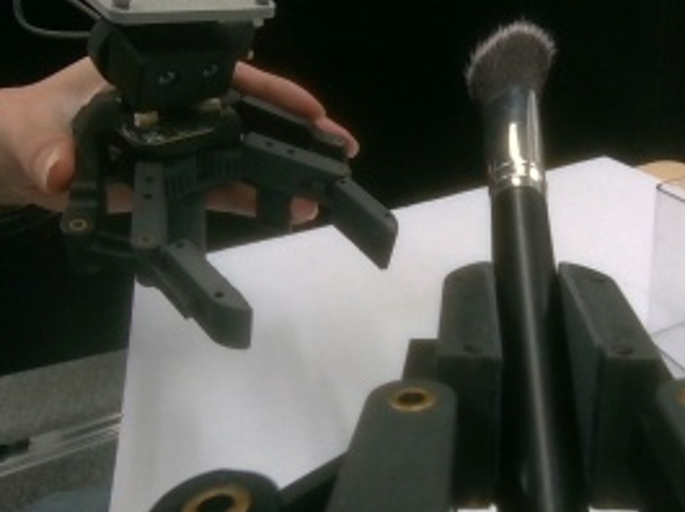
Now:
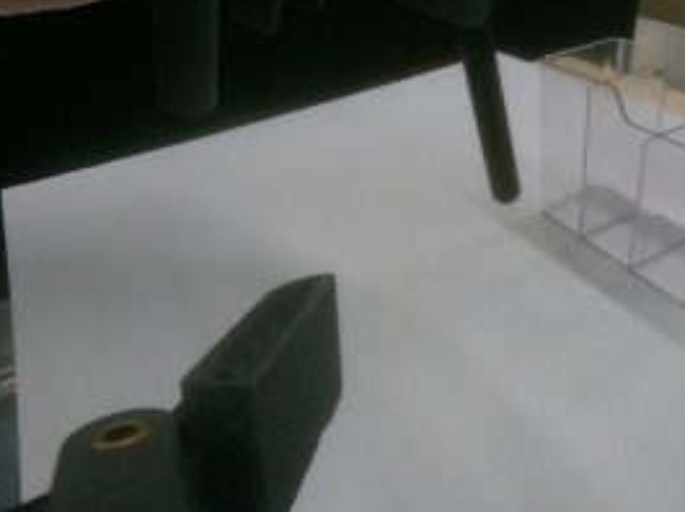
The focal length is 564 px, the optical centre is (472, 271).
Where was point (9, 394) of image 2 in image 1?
[113, 441]
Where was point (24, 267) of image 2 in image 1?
[141, 349]
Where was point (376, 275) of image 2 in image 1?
hidden
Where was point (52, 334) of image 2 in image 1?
[154, 423]
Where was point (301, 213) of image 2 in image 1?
[398, 316]
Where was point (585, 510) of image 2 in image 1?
out of view
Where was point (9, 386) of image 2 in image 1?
[114, 433]
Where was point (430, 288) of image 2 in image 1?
hidden
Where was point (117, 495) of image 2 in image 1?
on the gripper
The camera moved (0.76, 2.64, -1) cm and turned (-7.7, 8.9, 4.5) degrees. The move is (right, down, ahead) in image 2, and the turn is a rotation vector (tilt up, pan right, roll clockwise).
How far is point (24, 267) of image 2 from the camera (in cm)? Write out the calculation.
In image 1: (141, 349)
Lens distortion: small
Without the rotation = (141, 349) rotated by (7.7, -8.9, -4.5) degrees = (21, 309)
Shift in y = 309 - 267 = 42 px
Pixels from centre = 309 - 271 = 38 px
Depth = (focal length · move down - pixels from centre · move ahead) / shift = (564 · 2.64 - 38 · (-1)) / 42 = (1488.96 - (-38)) / 42 = 1526.96 / 42 = 36.4 cm
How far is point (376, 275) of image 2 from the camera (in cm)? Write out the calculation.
In image 1: hidden, so can't triangulate
Estimated depth ≈ 33.2 cm
